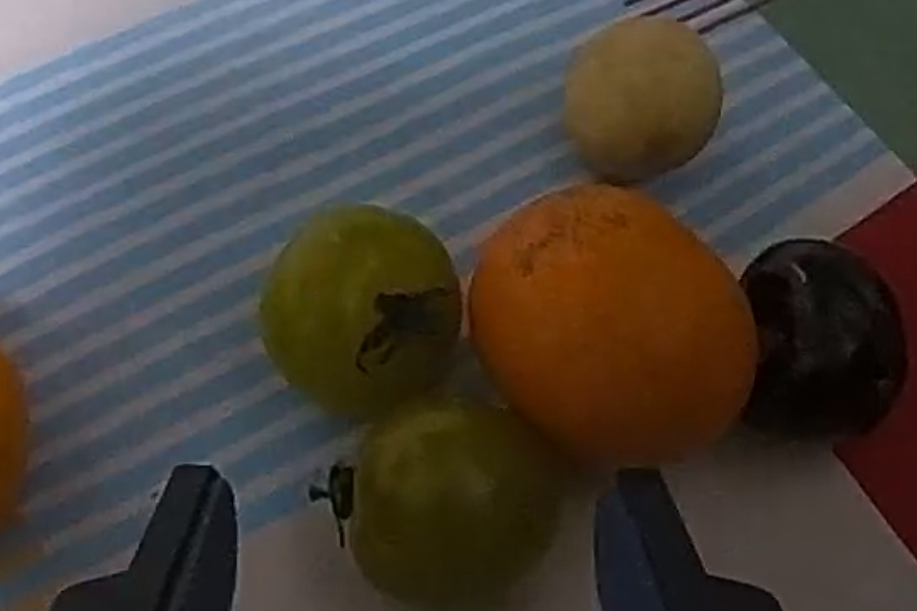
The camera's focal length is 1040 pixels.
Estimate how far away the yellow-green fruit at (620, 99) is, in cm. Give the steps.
Real size ≈ 2.6 cm
Opposite edges: (564, 99), (721, 99)
Size in the image = 721 − 564 = 157 px
Depth = focal length × real size / size in the image = 1040 × 2.6 / 157 = 17.2 cm
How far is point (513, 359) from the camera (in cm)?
12.7
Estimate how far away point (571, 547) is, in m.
0.14
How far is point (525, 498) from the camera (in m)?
0.12
